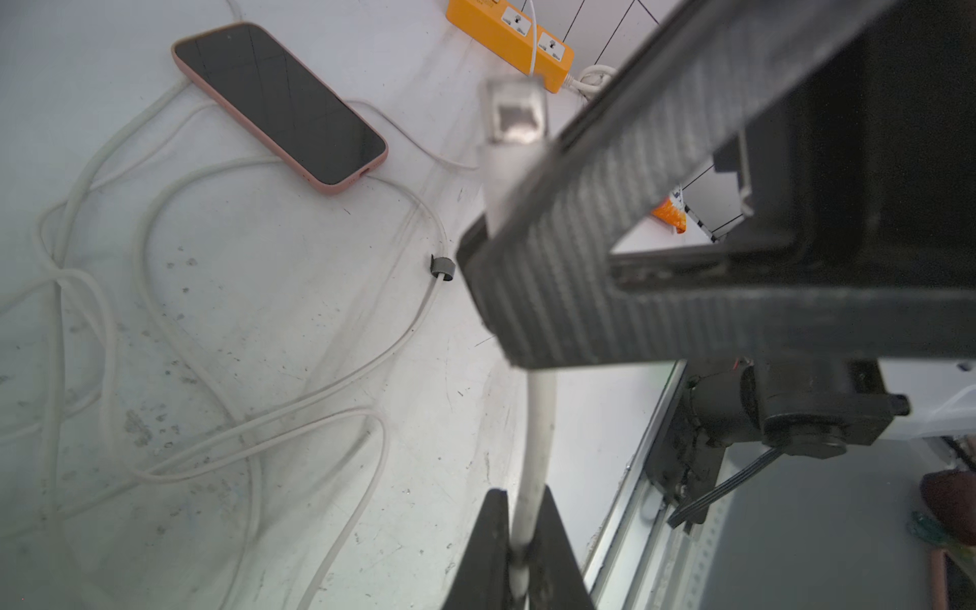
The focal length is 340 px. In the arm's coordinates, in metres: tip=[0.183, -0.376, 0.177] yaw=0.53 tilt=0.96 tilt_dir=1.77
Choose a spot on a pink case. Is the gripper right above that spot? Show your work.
Pink case: at (330, 189)
Going straight down, the gripper lands at: (406, 482)
Error right in the image: about -0.080 m
Error up in the image: about 0.192 m
Image right, in the arm's axes = (cos(yaw), sin(yaw)) = (cos(0.53), sin(0.53)) = (0.863, 0.506)
Image up, in the arm's axes = (-sin(yaw), cos(yaw)) = (-0.506, 0.863)
Move = error right * image right + error up * image up = -0.080 * (0.863, 0.506) + 0.192 * (-0.506, 0.863) = (-0.166, 0.125) m
Target = tip + move = (0.183, -0.376) + (-0.166, 0.125) = (0.017, -0.251) m
Distance to move = sqrt((-0.166)^2 + 0.125^2) = 0.208 m
Lined up (within 0.02 m)? 0.208 >= 0.02, so no
